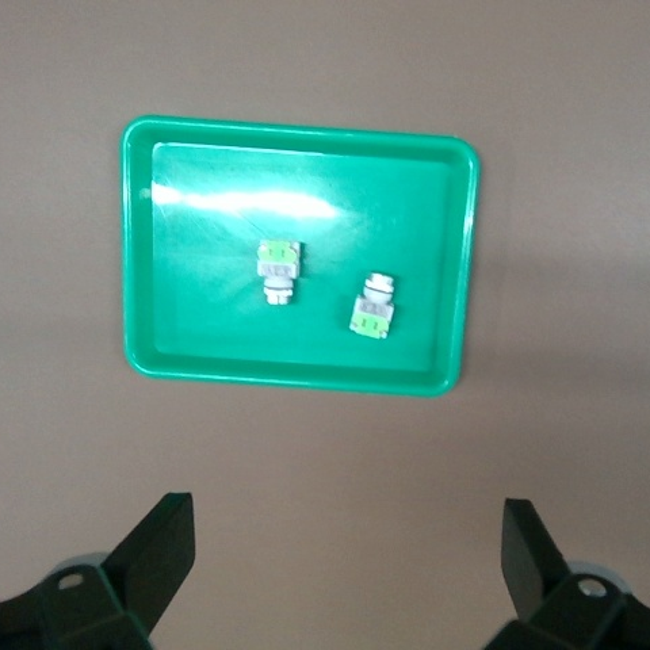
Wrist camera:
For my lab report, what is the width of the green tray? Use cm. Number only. 33.5
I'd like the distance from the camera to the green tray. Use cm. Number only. 51.9
